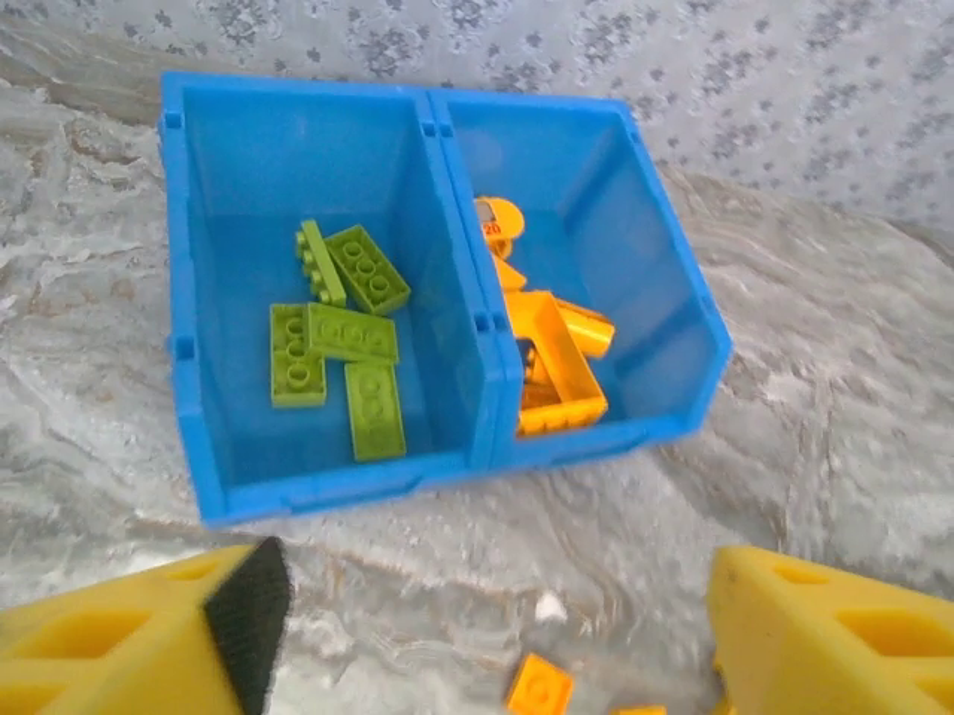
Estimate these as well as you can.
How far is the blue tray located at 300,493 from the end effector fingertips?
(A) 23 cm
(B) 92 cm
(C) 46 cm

(A) 23 cm

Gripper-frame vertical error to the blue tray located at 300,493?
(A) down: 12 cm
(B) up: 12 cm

(A) down: 12 cm

